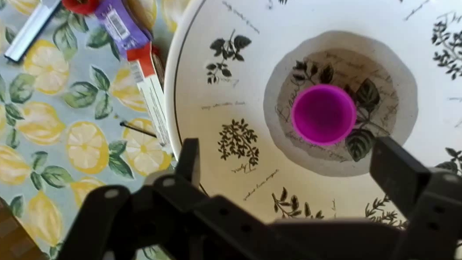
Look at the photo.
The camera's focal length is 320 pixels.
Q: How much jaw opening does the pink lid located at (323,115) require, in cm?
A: ~6.3 cm
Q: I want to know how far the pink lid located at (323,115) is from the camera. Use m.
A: ~0.324 m
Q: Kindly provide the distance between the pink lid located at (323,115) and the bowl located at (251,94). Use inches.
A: ~3.1 in
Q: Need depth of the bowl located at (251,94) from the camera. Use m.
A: ~0.353 m
